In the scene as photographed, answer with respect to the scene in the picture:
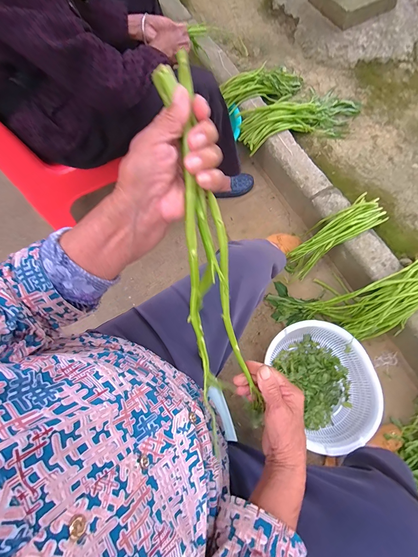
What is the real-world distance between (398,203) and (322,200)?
0.265 meters

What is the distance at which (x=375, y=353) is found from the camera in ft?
2.649

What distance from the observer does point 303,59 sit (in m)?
1.124

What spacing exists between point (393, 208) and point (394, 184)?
0.094 m

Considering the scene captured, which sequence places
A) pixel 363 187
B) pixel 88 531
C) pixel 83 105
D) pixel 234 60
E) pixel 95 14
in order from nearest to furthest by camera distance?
pixel 88 531, pixel 83 105, pixel 95 14, pixel 363 187, pixel 234 60

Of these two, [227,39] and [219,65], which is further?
[227,39]

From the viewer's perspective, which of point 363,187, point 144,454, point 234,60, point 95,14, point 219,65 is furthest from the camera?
point 234,60

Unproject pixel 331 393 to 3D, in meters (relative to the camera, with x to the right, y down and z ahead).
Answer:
(0.357, 0.335, 0.772)

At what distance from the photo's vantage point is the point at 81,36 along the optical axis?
45.6 cm

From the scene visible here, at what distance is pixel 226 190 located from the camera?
979 millimetres

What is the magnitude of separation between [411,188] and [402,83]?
1.679 feet

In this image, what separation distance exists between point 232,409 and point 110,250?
0.691 m

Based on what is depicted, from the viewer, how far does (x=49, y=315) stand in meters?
0.277

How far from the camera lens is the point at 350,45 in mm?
1087

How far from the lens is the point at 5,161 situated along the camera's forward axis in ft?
2.174

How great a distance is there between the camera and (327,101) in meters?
1.032

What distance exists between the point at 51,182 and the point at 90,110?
268 mm

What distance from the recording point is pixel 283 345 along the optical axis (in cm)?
82.3

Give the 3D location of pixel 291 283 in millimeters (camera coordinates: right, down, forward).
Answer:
(277, 17, 894)

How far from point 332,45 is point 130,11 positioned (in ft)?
2.807

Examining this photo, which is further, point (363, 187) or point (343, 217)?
point (363, 187)

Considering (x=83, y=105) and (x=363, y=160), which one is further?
(x=363, y=160)

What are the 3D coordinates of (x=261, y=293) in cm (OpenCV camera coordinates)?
(9.9, 2.8, 49.8)
